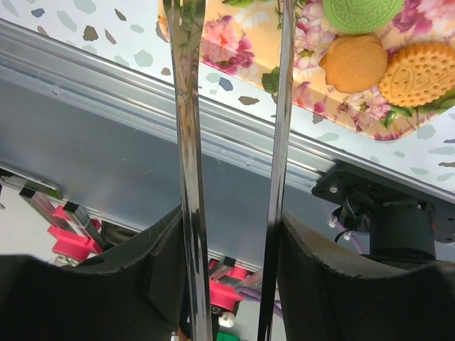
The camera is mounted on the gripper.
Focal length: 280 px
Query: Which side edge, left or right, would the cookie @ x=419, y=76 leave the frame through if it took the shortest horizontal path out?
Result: right
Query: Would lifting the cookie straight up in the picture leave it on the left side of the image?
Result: no
